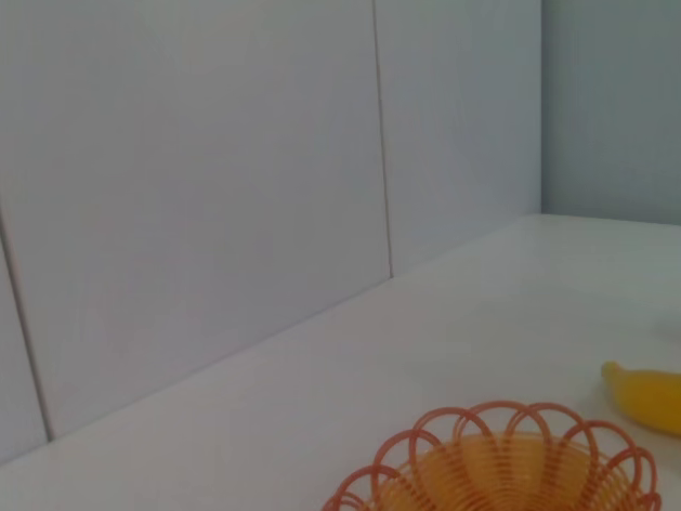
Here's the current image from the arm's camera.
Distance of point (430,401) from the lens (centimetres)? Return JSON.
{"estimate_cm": 46.5}
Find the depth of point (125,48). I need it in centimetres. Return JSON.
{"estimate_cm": 43.8}
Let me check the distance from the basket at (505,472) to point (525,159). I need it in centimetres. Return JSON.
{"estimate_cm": 62.0}
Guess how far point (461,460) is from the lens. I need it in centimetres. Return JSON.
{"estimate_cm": 34.7}
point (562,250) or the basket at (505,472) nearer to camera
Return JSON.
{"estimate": "basket at (505,472)"}
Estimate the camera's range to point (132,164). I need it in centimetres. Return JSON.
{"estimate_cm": 45.5}
